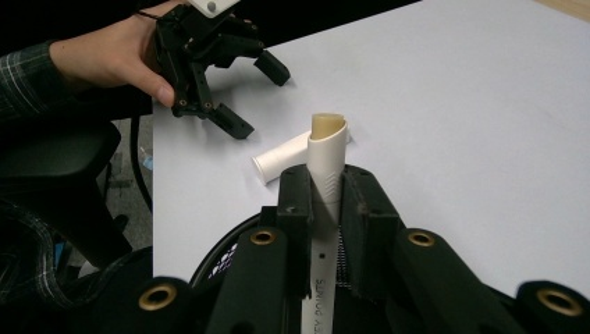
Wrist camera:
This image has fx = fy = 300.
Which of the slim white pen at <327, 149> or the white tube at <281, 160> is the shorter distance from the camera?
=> the slim white pen
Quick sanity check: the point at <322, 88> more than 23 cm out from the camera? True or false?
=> true
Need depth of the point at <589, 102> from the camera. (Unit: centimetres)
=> 26.7 cm
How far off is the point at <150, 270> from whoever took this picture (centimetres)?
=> 31.7 cm
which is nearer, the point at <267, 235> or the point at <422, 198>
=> the point at <267, 235>
